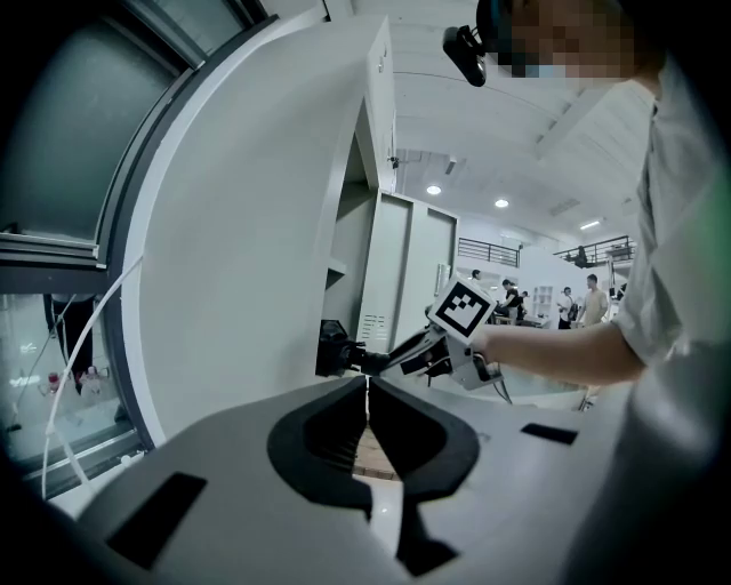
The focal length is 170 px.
range to point <256, 247> = 12.7 centimeters.
closer to camera (point <407, 287> vs point <486, 302>) = Point <486, 302>.
closer to viewer point <483, 383> vs point <284, 241> = Point <284, 241>.
depth at point <319, 235> = 12.9 centimeters.
point <442, 258> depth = 46.1 centimeters.
